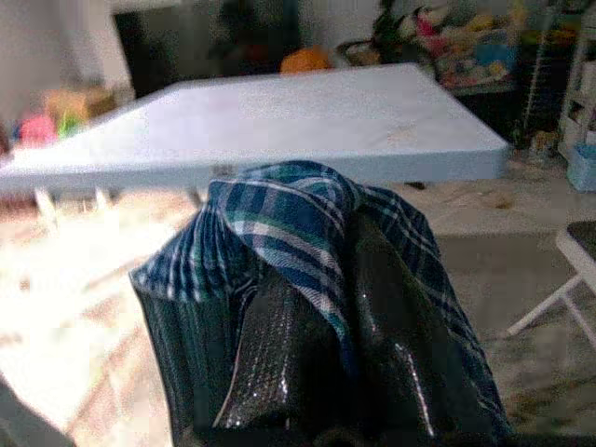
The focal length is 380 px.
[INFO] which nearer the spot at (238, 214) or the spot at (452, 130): the spot at (238, 214)
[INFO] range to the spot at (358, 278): 6.6 centimetres
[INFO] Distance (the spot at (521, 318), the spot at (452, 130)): 86.6 centimetres
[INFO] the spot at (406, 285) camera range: 6.3 centimetres
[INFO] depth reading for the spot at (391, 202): 11.6 centimetres
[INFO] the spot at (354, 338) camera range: 6.1 centimetres
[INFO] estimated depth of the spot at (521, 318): 114.2 centimetres
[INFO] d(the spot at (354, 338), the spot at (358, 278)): 1.0 centimetres
